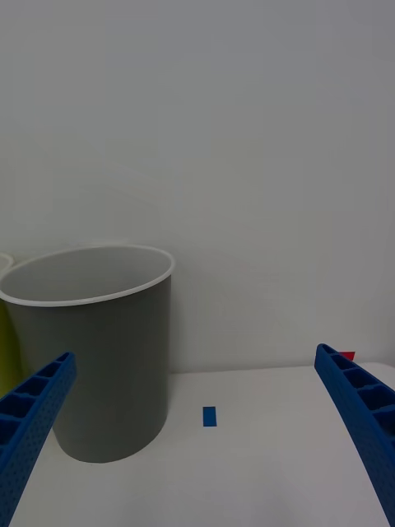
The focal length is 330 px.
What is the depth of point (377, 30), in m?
0.403
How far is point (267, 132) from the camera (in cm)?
43.8
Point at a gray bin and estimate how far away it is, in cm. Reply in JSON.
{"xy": [99, 354], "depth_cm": 33.0}
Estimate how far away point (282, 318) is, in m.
0.530
